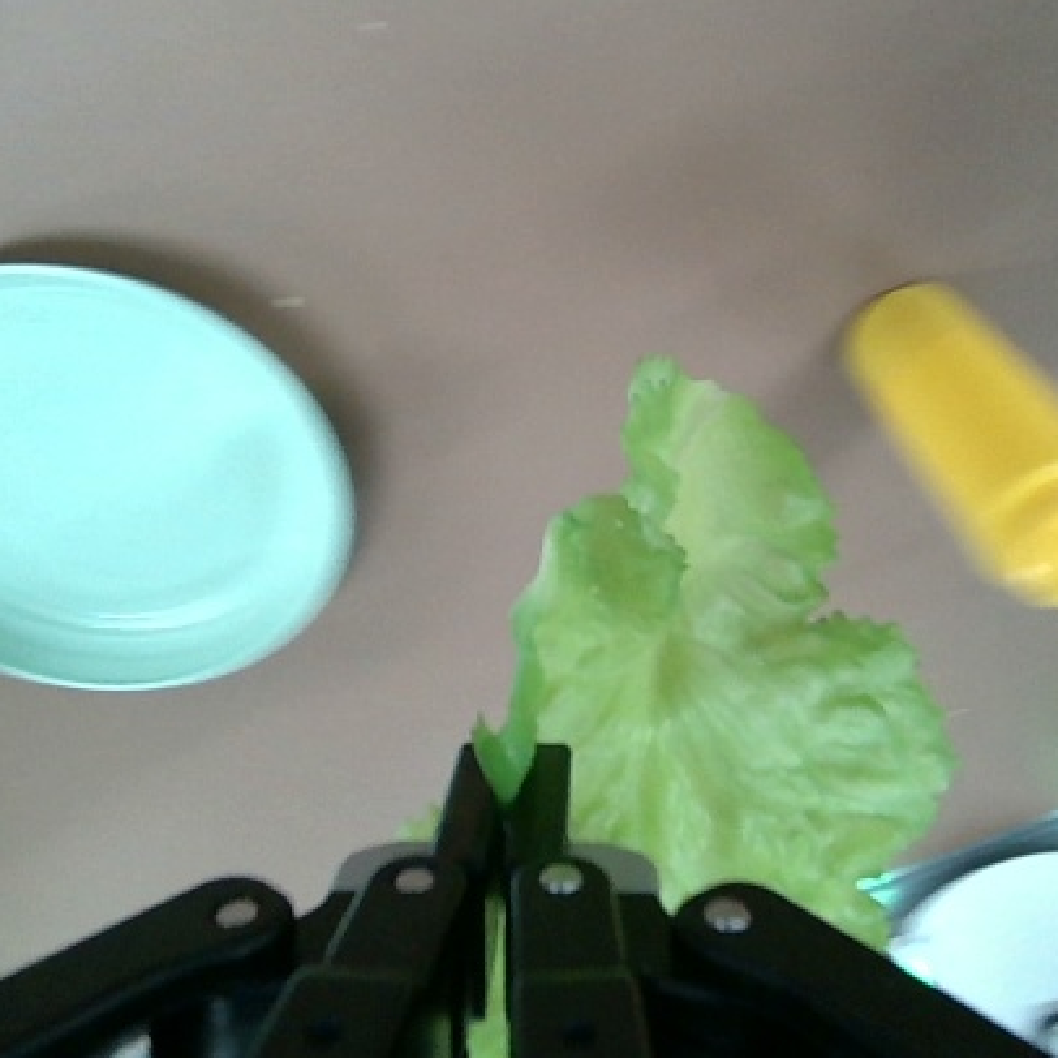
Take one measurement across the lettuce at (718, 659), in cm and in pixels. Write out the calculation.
Physical span ≈ 7.0 cm
Edges: (543, 566), (946, 780)
Span in pixels = √((946 − 543)² + (780 − 566)²) = 456 px
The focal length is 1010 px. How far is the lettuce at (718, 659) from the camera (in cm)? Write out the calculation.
Depth = focal length × physical span / span in pixels = 1010 × 7.0 / 456 = 15.5 cm
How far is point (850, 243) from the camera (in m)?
0.390
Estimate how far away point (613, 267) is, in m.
0.385
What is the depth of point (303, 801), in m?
0.527
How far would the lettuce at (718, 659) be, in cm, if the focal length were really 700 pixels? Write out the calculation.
Depth = focal length × physical span / span in pixels = 700 × 7.0 / 456 = 10.7 cm
